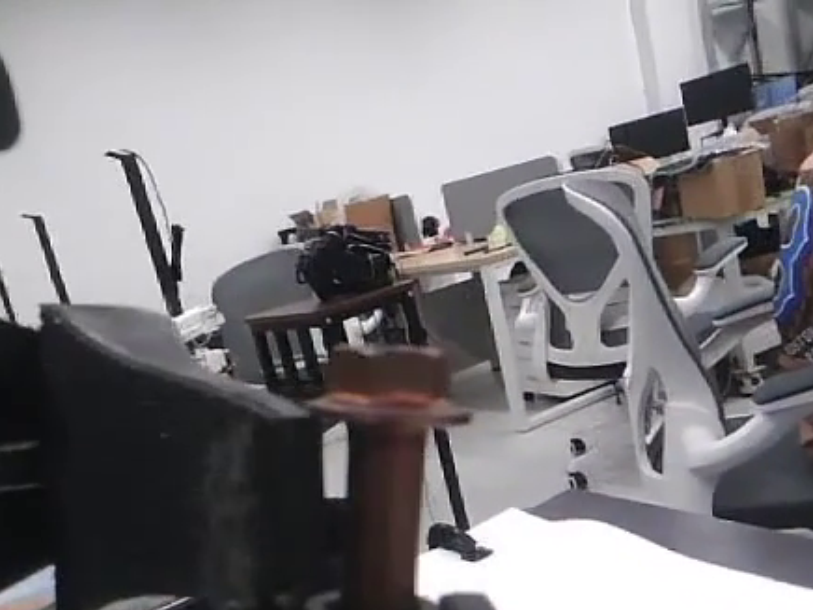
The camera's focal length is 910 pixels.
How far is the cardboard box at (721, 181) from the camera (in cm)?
318.5
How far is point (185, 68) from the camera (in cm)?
456.6
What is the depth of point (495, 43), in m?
5.220
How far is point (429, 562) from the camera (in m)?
0.790
